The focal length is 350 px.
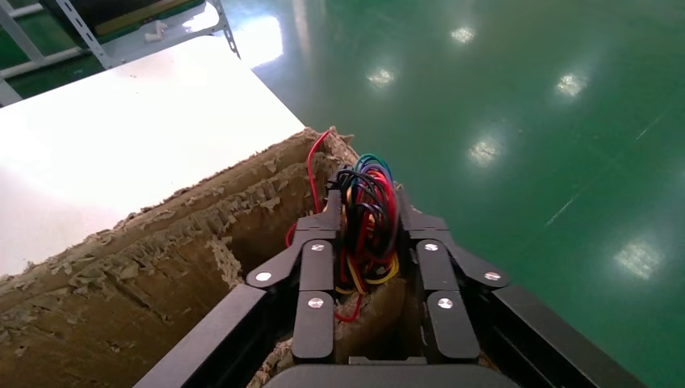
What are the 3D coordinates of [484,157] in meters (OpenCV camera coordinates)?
(0.569, -0.167, 1.435)

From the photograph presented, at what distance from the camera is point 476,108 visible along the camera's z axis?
1608 millimetres

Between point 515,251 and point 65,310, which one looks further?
point 515,251

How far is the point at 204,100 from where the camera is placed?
696 millimetres

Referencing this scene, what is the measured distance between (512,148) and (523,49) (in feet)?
2.409

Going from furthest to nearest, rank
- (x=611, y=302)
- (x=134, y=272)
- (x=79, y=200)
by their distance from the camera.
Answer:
(x=611, y=302) > (x=79, y=200) > (x=134, y=272)

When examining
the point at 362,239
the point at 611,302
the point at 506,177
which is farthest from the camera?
the point at 506,177

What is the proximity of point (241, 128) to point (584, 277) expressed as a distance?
112.6 centimetres

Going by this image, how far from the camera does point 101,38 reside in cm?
132.1

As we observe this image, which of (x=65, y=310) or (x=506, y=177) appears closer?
(x=65, y=310)

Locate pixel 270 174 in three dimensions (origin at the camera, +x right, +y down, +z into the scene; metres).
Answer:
(-0.043, -0.014, 0.201)

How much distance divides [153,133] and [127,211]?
17.4 cm

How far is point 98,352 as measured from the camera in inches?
8.04

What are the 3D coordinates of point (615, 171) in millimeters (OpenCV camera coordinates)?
(1032, -100, 1329)

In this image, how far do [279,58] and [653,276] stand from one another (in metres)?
1.903

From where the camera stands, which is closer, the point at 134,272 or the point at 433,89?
the point at 134,272

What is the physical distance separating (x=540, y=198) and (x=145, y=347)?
4.509ft

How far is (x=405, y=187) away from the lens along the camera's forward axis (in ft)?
4.558

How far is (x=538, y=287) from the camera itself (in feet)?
3.635

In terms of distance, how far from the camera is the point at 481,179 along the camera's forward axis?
1.372m

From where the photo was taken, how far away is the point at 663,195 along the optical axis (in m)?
1.248

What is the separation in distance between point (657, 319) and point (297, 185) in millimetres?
1288

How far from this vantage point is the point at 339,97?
173.7cm
